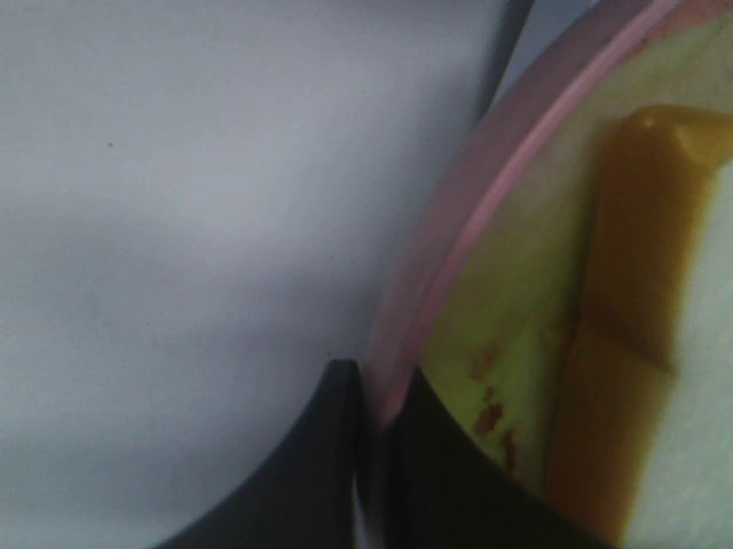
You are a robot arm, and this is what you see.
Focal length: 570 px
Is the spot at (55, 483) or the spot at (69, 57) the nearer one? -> the spot at (69, 57)
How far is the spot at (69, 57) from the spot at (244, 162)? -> 5.7 cm
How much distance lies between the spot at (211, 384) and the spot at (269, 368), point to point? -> 2.2 cm
